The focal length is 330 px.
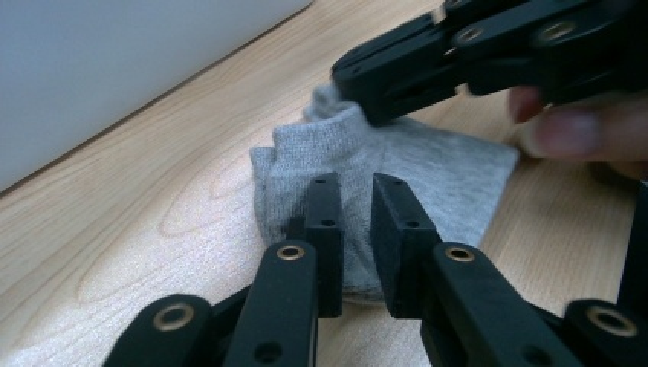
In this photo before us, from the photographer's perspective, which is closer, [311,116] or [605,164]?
[311,116]

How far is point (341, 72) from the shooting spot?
0.117 meters

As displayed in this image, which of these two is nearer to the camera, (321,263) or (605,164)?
(321,263)

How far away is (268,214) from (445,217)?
60mm

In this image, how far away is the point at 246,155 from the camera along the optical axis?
13.8 centimetres

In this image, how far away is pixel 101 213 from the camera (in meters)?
0.115

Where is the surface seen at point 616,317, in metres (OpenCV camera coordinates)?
(0.047, 0.022, 0.053)

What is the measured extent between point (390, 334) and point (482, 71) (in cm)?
8.4

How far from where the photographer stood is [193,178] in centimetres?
12.8

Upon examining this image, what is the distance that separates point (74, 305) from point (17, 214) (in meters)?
0.041

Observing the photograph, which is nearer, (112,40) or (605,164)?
(112,40)

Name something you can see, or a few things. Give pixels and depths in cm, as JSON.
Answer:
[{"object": "sock", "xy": [445, 162], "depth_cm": 12.8}]

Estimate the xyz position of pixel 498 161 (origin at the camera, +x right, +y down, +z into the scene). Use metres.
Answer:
(0.071, -0.009, 0.133)

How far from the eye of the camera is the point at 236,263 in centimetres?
11.0

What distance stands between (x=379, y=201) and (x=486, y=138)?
0.103m

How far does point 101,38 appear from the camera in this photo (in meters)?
0.111

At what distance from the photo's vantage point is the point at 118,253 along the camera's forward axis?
0.353 ft

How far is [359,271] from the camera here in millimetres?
96
